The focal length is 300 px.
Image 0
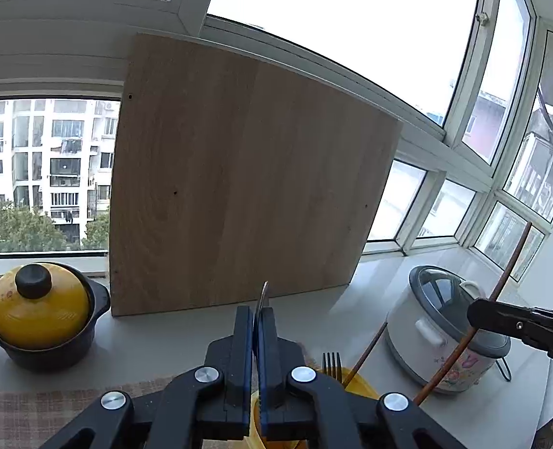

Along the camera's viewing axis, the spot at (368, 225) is 67.4 centimetres out.
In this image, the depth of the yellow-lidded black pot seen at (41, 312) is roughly 25.5 centimetres.
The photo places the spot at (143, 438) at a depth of 5.8 centimetres.
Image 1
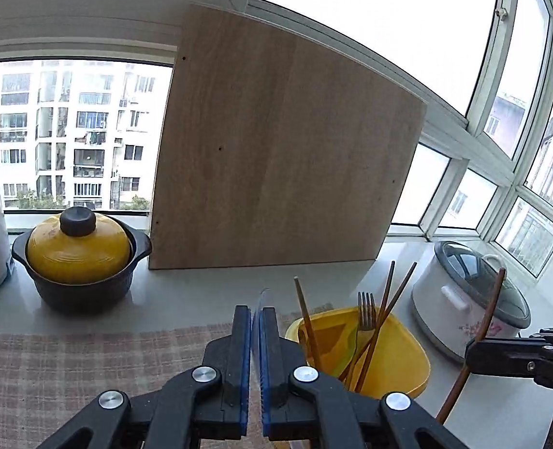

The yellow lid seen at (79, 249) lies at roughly 29.9 centimetres from the camera.
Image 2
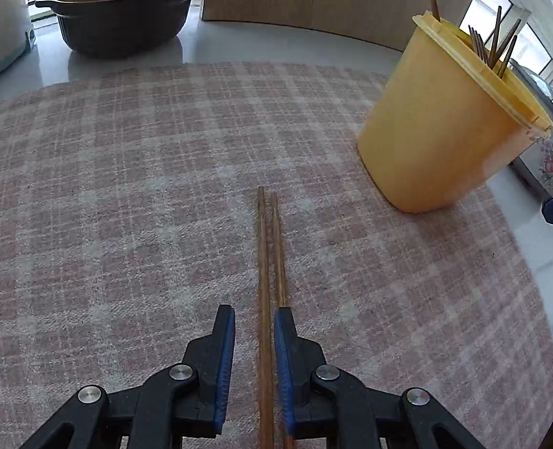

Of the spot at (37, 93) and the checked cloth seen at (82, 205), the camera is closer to the checked cloth seen at (82, 205).
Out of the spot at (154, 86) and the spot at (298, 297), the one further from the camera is the spot at (154, 86).
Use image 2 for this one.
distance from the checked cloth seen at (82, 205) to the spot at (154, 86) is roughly 13.6 centimetres
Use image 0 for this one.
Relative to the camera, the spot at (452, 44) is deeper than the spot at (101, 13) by 46.8 centimetres.
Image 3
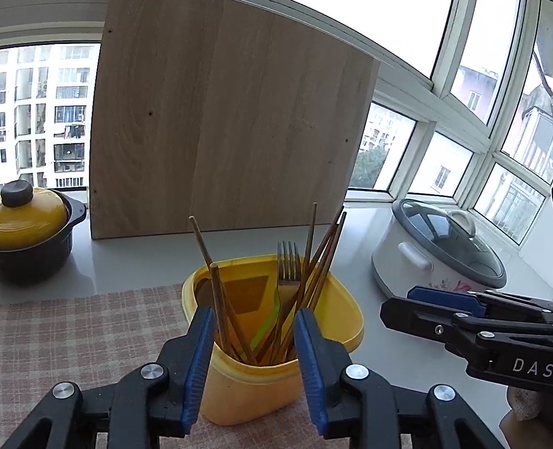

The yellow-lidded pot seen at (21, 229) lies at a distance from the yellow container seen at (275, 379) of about 34.0 centimetres.
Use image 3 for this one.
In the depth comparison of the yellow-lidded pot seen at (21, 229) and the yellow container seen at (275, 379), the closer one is the yellow container.
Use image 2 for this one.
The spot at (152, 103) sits 22.3 centimetres from the camera.
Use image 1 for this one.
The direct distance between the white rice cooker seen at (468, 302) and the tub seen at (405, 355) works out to 24.0 centimetres.
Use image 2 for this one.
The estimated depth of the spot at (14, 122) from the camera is 17.4 centimetres.
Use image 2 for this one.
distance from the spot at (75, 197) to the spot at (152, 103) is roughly 10.8 centimetres
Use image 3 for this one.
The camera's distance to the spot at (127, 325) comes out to 31.5 centimetres.
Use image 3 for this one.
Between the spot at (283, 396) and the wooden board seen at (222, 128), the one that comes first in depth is the spot at (283, 396).
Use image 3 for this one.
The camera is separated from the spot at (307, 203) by 65.3 centimetres.
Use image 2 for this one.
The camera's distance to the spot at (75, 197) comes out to 16.4 centimetres.
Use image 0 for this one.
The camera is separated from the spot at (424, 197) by 95.9 centimetres.
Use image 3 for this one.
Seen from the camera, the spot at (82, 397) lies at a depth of 5.9 centimetres.
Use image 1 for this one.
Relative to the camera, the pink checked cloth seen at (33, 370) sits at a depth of 22.3 centimetres.
